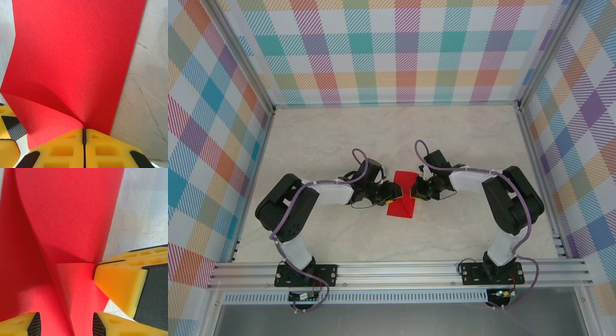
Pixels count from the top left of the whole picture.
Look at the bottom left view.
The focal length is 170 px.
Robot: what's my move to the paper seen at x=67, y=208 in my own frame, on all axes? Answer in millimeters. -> 1 to the right, 53 up, 37 forward
